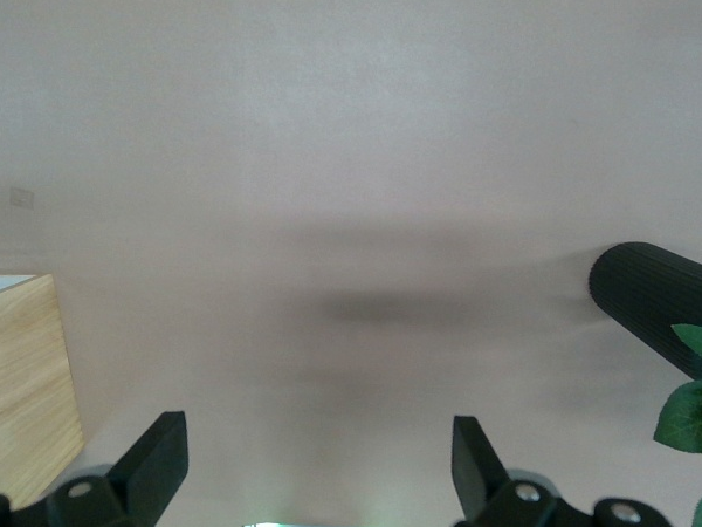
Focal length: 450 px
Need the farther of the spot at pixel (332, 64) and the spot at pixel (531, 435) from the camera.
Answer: the spot at pixel (531, 435)
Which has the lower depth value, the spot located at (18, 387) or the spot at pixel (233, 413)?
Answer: the spot located at (18, 387)
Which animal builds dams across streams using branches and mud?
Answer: The beaver builds dams across streams.
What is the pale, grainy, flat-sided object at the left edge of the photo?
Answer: It is a light wooden object, perhaps a box or block.
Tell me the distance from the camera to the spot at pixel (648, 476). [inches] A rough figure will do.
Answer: 24 inches
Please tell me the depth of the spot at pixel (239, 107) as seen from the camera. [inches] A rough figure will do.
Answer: 20 inches
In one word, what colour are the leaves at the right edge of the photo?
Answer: Green
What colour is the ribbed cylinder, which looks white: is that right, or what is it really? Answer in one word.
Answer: Black
